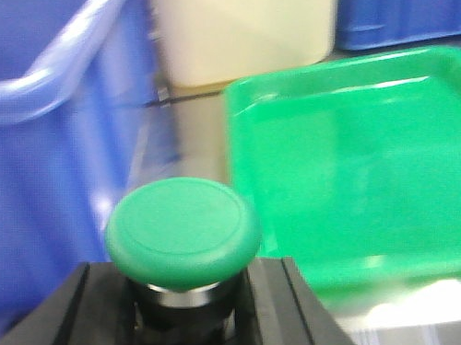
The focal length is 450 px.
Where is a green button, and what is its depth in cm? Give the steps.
Position in the image: (182, 233)
Endpoints: (109, 251), (254, 215)
Size in pixels = sqrt((254 - 109)^2 + (251 - 215)^2) = 149 px
Actual size: about 3.3 cm
Depth = focal length * actual size / size in pixels = 450 * 3.3 / 149 = 10.0 cm
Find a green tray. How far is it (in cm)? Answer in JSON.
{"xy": [360, 155], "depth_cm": 41.8}
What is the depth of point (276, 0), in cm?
54.7
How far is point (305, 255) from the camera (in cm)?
33.0
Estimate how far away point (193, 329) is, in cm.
10.4
